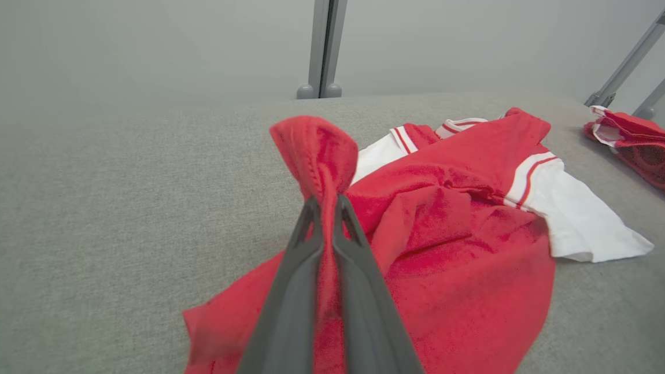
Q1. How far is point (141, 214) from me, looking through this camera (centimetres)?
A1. 20.8 centimetres

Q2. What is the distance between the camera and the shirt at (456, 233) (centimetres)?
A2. 19.1 centimetres

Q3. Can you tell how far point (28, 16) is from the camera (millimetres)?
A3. 420 millimetres

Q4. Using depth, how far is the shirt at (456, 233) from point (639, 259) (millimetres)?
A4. 198 millimetres

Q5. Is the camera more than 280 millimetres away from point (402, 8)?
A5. yes

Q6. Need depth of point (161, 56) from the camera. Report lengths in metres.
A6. 0.519 metres

